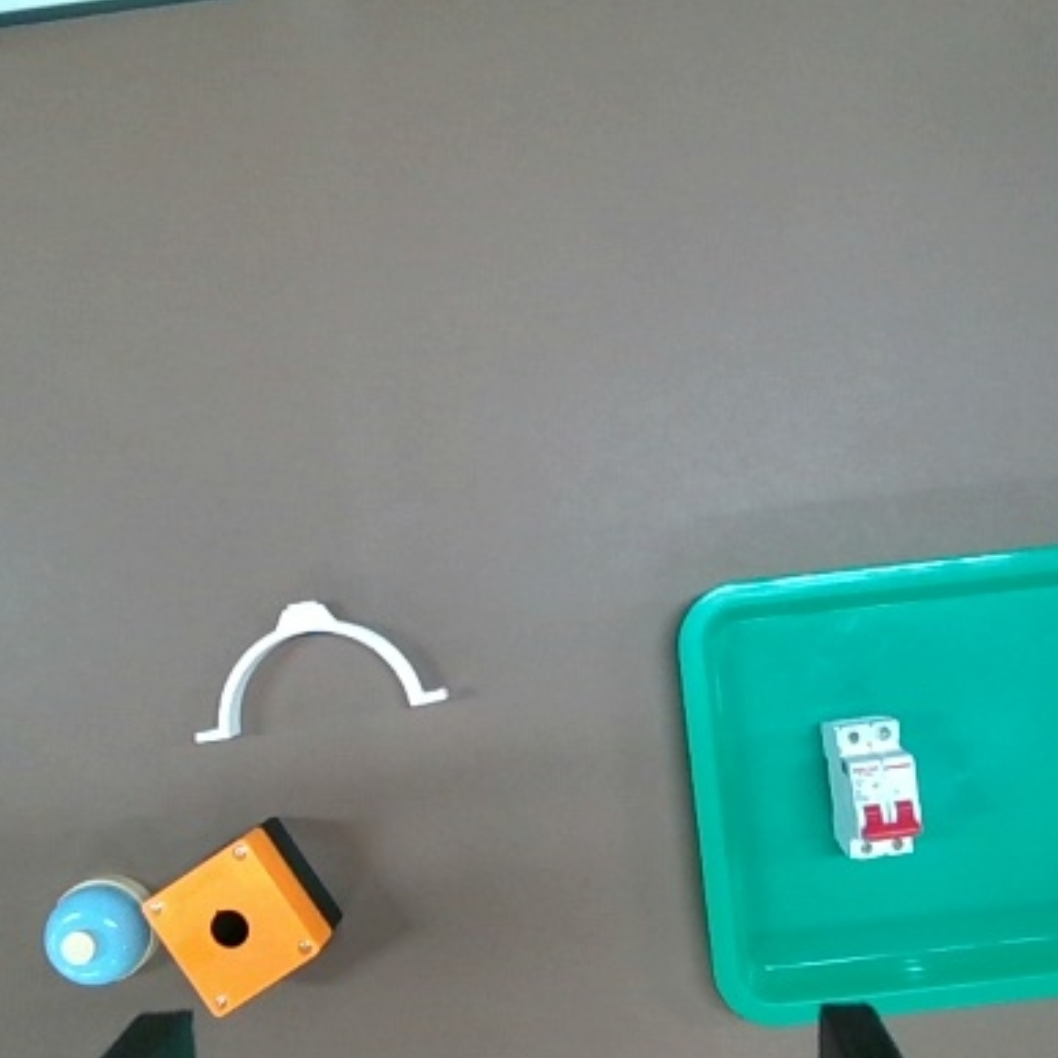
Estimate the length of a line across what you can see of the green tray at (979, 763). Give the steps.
Physical size ≈ 26.1 cm
Opposite edges: (957, 560), (1006, 1000)
Size in the image = √((1006 − 957)² + (1000 − 560)²) = 443 px
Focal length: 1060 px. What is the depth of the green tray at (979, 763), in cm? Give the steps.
Depth = focal length × physical size / size in the image = 1060 × 26.1 / 443 = 62.5 cm
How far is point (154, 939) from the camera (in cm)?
64.7
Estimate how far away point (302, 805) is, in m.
0.65
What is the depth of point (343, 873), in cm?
64.7
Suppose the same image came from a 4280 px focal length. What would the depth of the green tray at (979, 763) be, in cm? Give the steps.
Depth = focal length × physical size / size in the image = 4280 × 26.1 / 443 = 252.2 cm
